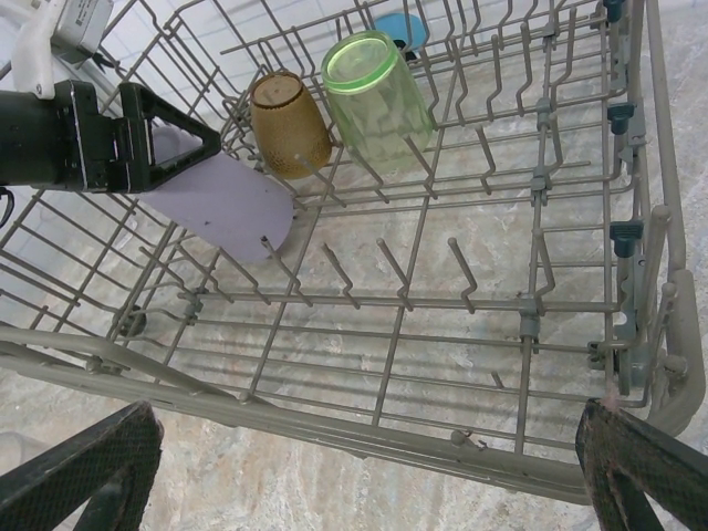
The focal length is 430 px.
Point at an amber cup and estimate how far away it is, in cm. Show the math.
Pixel: (293, 143)
Edge pixels: (267, 75), (307, 174)
Apparent size = sqrt((307 - 267)**2 + (174 - 75)**2) = 107 px
Actual size ~ 9.7 cm
Depth = focal length * actual size / apparent size = 430 * 9.7 / 107 = 39.0 cm
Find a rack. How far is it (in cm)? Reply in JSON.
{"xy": [446, 304], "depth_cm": 30.3}
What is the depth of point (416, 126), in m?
0.374
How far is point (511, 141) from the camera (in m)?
0.403
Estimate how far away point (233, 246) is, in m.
0.391
